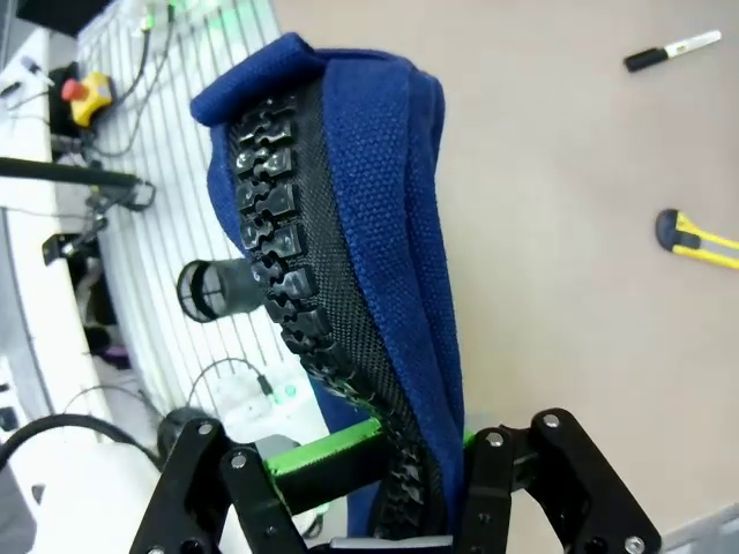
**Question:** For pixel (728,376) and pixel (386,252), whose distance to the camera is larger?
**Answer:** Pixel (728,376).

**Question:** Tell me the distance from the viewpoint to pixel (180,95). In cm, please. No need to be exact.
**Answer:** 59cm.

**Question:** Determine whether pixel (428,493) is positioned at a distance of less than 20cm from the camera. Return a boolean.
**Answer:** True

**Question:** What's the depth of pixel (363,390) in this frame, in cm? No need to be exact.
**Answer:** 9cm.

